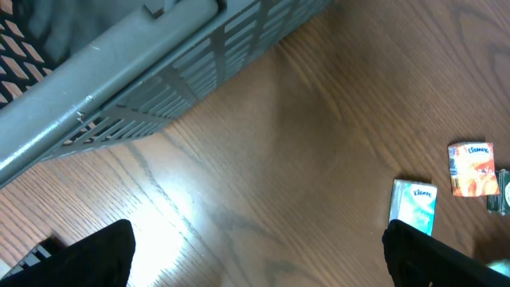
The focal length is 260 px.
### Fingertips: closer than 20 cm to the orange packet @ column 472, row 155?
No

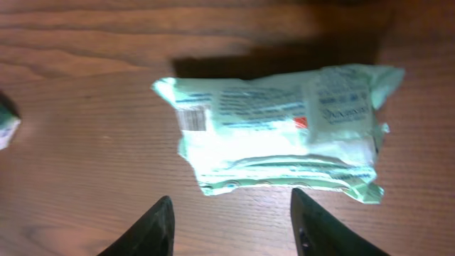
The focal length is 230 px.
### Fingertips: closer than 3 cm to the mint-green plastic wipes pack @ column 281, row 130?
No

